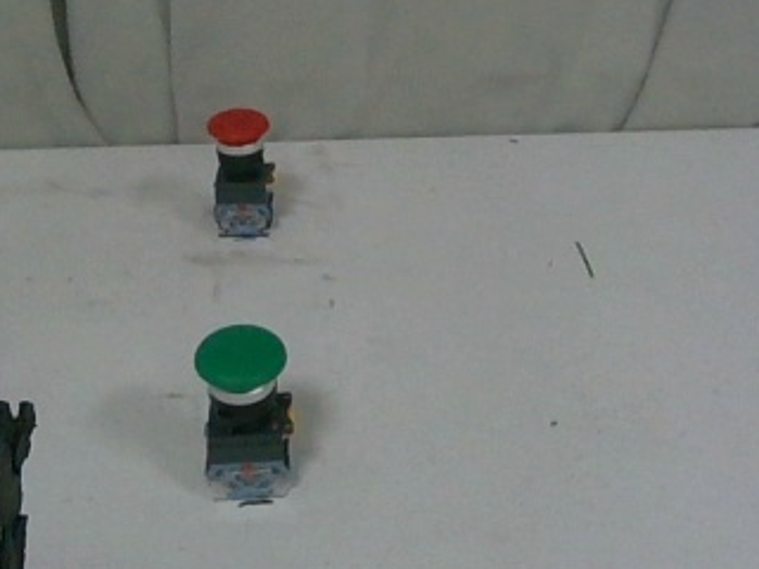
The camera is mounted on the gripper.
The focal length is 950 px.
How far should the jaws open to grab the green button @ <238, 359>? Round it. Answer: 4 centimetres
